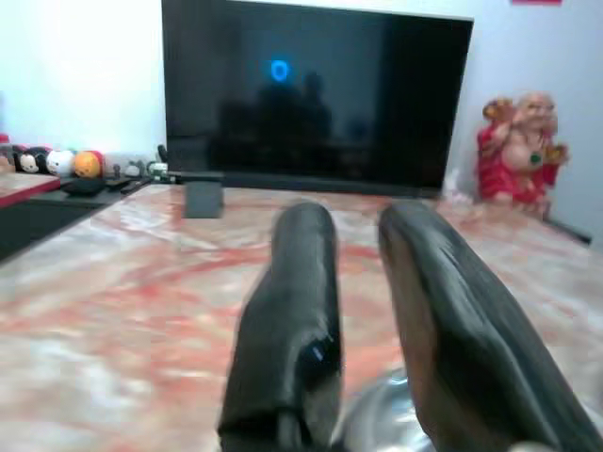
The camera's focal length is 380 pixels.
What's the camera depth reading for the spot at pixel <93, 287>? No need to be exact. 42 centimetres.
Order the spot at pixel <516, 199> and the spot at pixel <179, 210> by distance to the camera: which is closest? The spot at pixel <179, 210>.
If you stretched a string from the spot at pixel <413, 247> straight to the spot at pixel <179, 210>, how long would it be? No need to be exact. 67 centimetres.
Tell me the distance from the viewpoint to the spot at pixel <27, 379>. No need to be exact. 28 centimetres.
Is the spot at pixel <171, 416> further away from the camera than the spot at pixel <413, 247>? Yes.
